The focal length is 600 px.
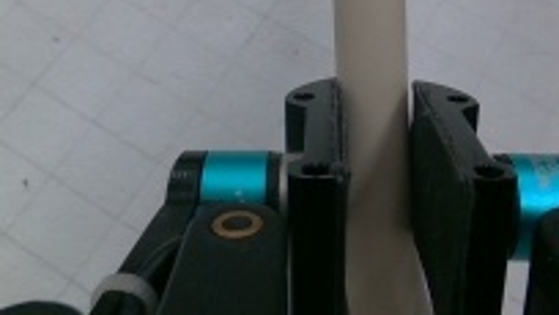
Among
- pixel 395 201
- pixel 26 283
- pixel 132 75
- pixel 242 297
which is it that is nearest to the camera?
pixel 242 297

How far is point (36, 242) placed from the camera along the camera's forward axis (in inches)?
6.80

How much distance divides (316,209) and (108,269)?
0.110m

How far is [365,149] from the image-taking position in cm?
9.9

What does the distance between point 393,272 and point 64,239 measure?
0.353 feet

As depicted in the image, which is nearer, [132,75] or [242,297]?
[242,297]

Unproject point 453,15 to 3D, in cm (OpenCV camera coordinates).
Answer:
(6.0, -4.9, 19.8)

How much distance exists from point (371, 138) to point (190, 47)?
0.358 feet

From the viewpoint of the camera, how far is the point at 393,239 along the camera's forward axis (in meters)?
0.100

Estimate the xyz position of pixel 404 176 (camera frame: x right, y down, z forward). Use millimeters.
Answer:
(21, 3, 101)

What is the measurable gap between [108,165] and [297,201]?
4.58 inches

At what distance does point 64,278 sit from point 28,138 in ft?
0.144

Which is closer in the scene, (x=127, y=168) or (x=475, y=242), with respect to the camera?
(x=475, y=242)

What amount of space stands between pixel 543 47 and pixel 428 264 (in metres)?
0.136

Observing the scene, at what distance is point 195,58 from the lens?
0.629 ft

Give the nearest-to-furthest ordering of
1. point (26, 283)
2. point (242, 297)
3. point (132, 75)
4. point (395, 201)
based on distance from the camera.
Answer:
1. point (242, 297)
2. point (395, 201)
3. point (26, 283)
4. point (132, 75)

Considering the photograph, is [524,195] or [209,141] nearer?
[524,195]

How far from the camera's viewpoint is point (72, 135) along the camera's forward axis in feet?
0.600

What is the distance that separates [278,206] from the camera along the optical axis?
8.1 centimetres

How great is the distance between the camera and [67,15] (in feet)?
0.644

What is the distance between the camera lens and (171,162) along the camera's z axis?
180 mm

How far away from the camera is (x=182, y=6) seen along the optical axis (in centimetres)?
19.8

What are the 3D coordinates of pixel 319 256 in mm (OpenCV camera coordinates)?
(5, 13, 78)
